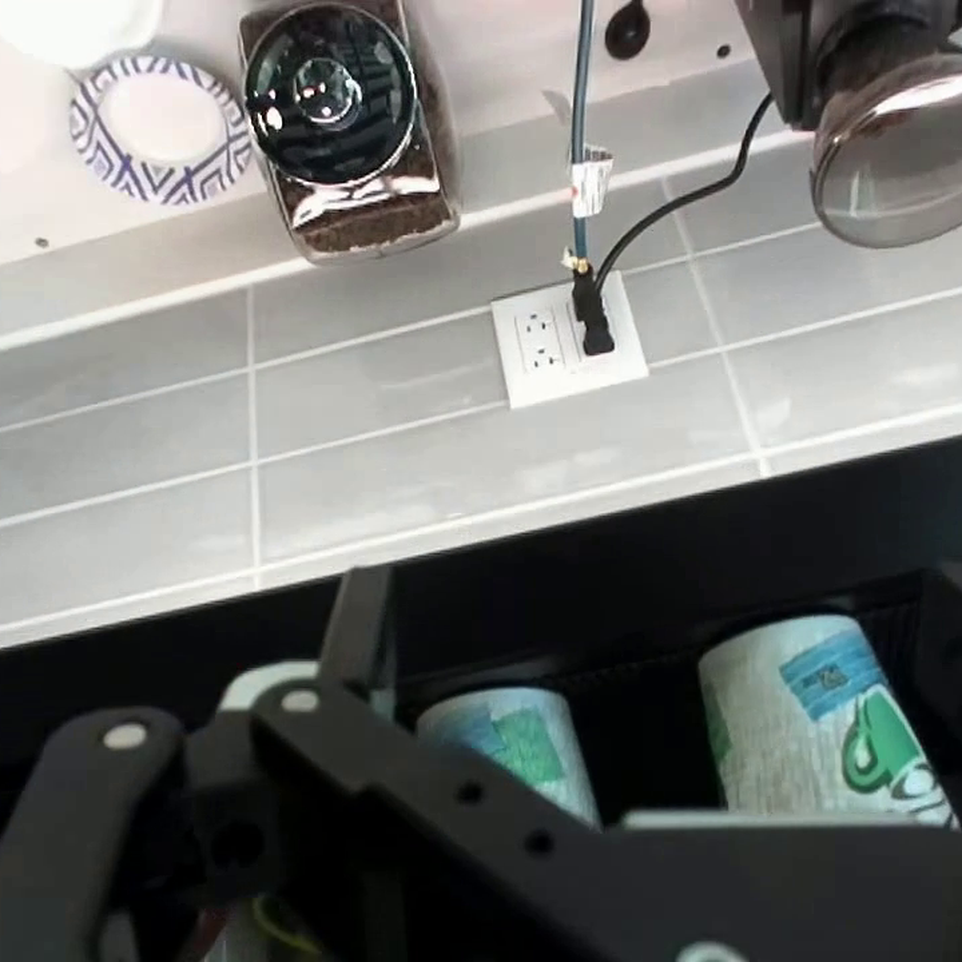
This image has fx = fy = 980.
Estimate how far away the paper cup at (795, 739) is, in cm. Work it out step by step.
True size: about 6.3 cm
Endpoints: (714, 758), (904, 715)
Size in the image = sqrt((904 - 714)^2 + (758 - 715)^2) = 195 px
Depth = focal length * true size / size in the image = 980 * 6.3 / 195 = 31.7 cm
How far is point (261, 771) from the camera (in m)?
0.11
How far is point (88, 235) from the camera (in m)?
0.99
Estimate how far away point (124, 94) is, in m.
0.84
